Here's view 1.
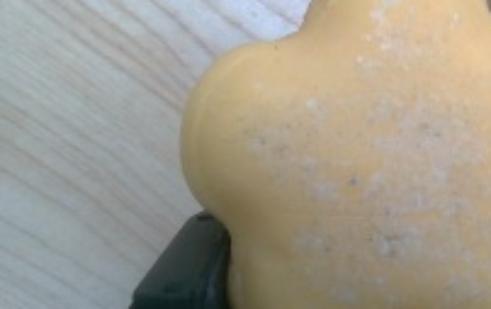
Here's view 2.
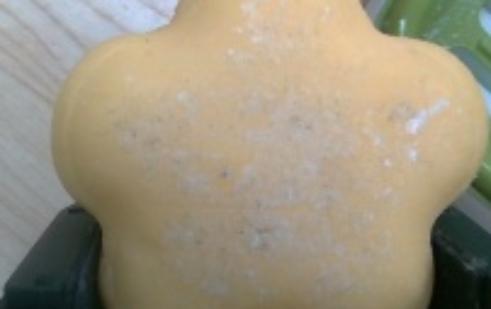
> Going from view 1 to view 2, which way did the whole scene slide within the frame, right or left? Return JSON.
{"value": "left"}
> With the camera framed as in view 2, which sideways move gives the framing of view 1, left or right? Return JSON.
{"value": "left"}
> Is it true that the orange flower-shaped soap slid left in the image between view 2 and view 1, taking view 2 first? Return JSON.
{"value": "no"}
